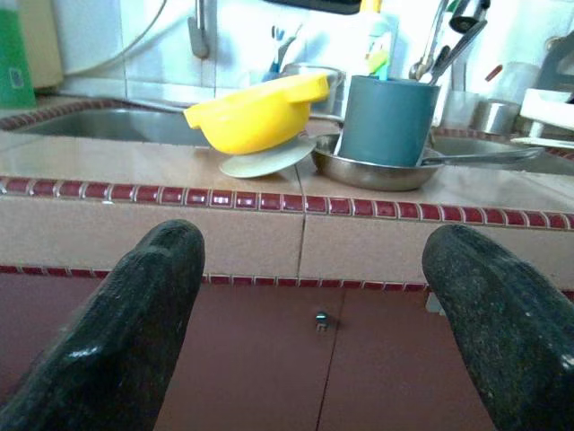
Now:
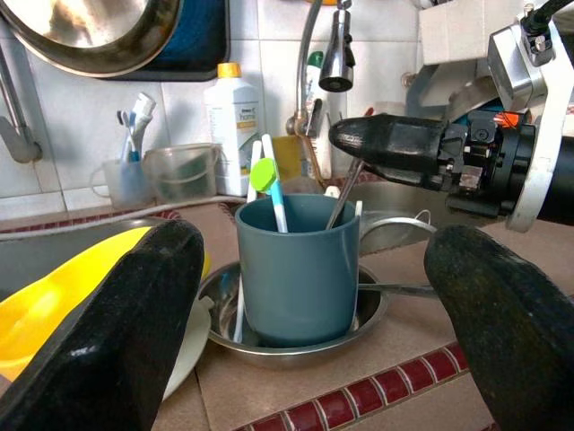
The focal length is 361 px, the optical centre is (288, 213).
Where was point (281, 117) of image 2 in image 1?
[407, 60]
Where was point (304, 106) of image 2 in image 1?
[431, 53]
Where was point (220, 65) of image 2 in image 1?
[364, 0]
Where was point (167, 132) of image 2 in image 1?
[305, 52]
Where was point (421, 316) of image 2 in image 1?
[472, 193]
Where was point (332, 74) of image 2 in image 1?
[464, 13]
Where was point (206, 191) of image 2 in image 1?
[325, 108]
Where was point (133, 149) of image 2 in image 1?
[276, 61]
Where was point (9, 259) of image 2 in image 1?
[173, 126]
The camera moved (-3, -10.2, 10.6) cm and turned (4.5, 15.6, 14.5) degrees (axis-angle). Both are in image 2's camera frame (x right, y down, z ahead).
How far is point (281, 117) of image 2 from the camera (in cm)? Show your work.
Same point in image 1: (407, 60)
Lens distortion: small
Without the rotation = (407, 60) rotated by (-4.5, -15.6, -14.5) degrees = (268, 86)
Parallax in y = 86 - 117 = -31 px
Pixels from centre = 86 - 213 = -127 px
Depth = (focal length × move down - pixels from centre × move ahead) / parallax = (361 × (-10.2) - (-127) × 10.6) / (-31) = (-3682.2 - (-1346.2)) / (-31) = -2336 / (-31) = 75.4 cm
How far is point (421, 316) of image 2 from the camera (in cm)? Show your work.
Same point in image 1: (472, 193)
Lens distortion: small
Without the rotation = (472, 193) rotated by (-4.5, -15.6, -14.5) degrees = (355, 192)
Parallax in y = 192 - 316 = -124 px
Pixels from centre = 192 - 213 = -21 px
Depth = (focal length × move down - pixels from centre × move ahead) / parallax = (361 × (-10.2) - (-21) × 10.6) / (-124) = (-3682.2 - (-222.6)) / (-124) = -3459.6 / (-124) = 27.9 cm
